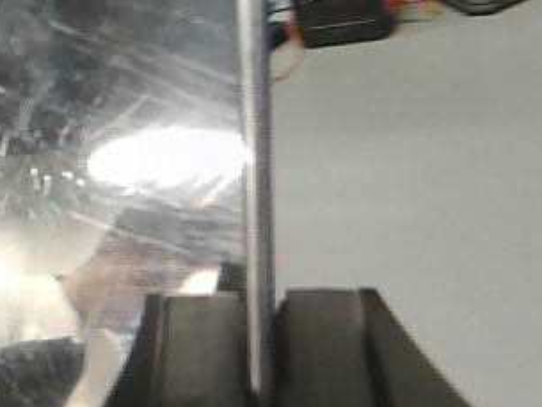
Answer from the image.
lens-to-point at x=159, y=180 distance	13.1 centimetres
depth to the point at x=183, y=367	9.3 centimetres
d_depth(the point at x=471, y=231, the point at x=226, y=352)	172.1 centimetres
the point at x=263, y=116 or the point at x=391, y=255 in front	The point at x=263, y=116
camera-to-point at x=57, y=102 distance	13.5 centimetres
distance the point at x=471, y=231 to the point at x=57, y=102	174.4 centimetres
